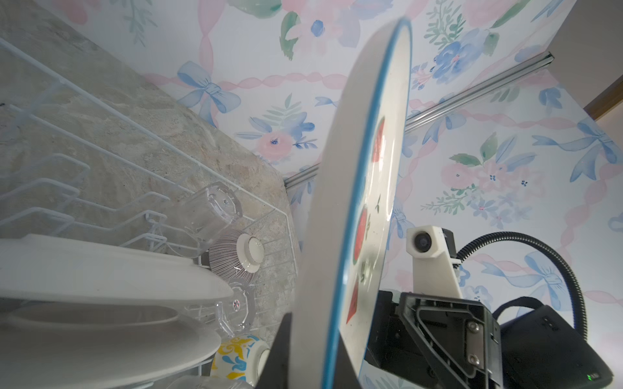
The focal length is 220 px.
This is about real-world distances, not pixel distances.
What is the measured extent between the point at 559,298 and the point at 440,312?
0.693 metres

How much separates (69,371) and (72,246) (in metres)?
0.061

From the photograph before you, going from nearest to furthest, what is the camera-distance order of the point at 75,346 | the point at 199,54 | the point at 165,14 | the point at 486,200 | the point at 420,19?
1. the point at 75,346
2. the point at 165,14
3. the point at 199,54
4. the point at 420,19
5. the point at 486,200

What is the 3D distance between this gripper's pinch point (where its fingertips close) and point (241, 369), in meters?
0.284

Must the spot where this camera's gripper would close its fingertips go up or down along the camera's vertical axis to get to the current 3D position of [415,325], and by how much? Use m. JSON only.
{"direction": "down", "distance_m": 0.032}

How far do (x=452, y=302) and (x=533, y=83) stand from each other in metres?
0.909

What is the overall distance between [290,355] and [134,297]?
0.107 meters

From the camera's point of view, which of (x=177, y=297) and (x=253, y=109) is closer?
(x=177, y=297)

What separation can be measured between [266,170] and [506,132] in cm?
79.5

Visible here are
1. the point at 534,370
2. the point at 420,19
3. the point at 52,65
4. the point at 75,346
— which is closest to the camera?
the point at 75,346

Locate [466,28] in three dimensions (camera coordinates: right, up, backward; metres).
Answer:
(0.397, 0.398, -0.538)

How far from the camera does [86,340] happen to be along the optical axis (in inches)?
4.69

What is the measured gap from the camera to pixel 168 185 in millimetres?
381

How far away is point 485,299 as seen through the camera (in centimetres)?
62.4

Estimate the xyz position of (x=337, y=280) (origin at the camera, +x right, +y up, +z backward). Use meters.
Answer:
(0.008, -0.020, -0.059)

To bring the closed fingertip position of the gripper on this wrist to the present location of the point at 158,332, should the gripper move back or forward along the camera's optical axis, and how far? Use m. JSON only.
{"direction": "forward", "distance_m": 0.055}

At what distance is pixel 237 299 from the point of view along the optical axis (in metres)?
0.279

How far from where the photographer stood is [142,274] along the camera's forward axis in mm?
134

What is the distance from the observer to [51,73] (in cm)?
27.8

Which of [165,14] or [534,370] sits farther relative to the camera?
[165,14]

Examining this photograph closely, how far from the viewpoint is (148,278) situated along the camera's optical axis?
13.4 cm

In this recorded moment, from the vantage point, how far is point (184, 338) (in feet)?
0.521

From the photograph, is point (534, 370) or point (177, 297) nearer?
point (177, 297)

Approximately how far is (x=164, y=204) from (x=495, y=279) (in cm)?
85.1

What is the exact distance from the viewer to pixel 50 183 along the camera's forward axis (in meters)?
0.239

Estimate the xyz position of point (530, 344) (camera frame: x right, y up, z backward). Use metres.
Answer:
(0.203, -0.122, -0.196)

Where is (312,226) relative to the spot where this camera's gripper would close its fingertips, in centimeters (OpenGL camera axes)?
(0.2, 4.3, 2.9)
